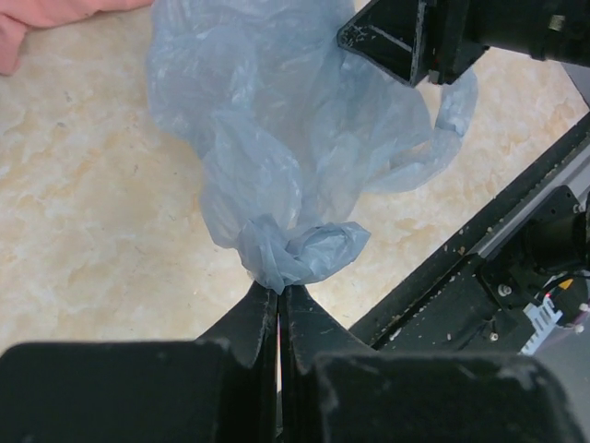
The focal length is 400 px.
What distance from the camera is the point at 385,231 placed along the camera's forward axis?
42.1 cm

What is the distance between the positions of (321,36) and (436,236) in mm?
246

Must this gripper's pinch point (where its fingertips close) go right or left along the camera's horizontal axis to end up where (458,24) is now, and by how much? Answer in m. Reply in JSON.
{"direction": "right", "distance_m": 0.094}

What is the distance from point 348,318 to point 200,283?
146 millimetres

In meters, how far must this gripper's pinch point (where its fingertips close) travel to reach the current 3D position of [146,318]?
0.213

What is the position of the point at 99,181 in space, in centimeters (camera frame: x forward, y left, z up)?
(32.4, 16.3, 3.3)

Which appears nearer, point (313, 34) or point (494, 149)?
point (313, 34)

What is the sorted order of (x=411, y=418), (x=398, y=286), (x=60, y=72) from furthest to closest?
(x=398, y=286), (x=60, y=72), (x=411, y=418)

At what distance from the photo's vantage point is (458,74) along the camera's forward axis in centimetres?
24.1

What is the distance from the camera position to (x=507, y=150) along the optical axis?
510mm

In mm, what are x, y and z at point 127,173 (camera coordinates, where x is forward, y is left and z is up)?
(333, 143, 40)

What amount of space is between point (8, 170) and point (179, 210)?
0.440 ft

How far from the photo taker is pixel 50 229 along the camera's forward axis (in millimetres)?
304

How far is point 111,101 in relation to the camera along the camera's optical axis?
1.112ft

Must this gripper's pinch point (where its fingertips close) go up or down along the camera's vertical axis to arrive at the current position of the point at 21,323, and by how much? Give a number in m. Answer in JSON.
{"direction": "down", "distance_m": 0.056}

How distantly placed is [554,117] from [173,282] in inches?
21.53

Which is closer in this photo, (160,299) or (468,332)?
(160,299)

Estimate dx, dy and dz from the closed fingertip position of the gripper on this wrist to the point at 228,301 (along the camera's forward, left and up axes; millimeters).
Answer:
(197, 53, -50)

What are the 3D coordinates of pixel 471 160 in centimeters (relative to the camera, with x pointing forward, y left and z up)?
(48.4, -21.1, 7.3)

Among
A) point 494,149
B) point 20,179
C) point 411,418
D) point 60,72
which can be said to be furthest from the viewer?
point 494,149

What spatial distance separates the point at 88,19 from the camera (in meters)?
0.344

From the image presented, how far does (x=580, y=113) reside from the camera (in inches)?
22.81

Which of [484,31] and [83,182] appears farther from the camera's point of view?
[83,182]

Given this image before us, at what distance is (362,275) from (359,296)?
0.070 feet

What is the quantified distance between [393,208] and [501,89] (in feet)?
0.815

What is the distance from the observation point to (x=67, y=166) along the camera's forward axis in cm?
31.7

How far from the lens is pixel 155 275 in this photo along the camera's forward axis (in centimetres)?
32.7
